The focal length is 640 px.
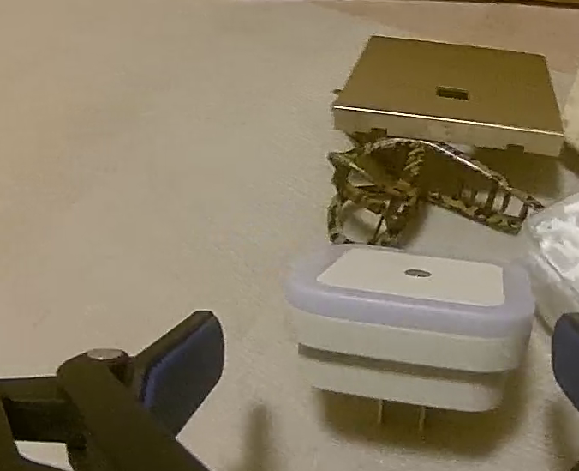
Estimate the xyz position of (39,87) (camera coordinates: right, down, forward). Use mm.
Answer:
(-140, -77, 328)

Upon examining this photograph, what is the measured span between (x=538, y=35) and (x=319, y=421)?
0.740 feet

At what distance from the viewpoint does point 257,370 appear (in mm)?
206

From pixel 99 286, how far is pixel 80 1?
236mm

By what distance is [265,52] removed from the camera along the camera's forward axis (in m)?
0.32

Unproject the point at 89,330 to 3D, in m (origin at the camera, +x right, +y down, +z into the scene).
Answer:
(-0.073, 0.035, 0.224)

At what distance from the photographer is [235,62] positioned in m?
0.32

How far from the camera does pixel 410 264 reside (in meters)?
0.17

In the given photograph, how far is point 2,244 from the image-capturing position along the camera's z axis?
0.26 m

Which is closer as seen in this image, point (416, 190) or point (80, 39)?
point (416, 190)

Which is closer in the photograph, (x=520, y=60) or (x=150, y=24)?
(x=520, y=60)

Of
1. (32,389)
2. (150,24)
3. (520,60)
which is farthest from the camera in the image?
(150,24)

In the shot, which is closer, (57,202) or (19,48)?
(57,202)

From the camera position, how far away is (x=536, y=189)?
0.776 feet

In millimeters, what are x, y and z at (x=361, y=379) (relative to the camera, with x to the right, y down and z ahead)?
(17, 36, 158)

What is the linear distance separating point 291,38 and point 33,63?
0.15 metres

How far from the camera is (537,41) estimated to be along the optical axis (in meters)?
0.30

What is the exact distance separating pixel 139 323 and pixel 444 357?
0.12 metres

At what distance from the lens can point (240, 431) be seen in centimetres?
19.3

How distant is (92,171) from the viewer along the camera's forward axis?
279 mm

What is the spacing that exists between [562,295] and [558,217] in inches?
1.03

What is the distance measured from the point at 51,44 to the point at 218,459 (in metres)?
0.28

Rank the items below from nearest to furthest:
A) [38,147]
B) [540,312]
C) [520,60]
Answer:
[540,312], [520,60], [38,147]
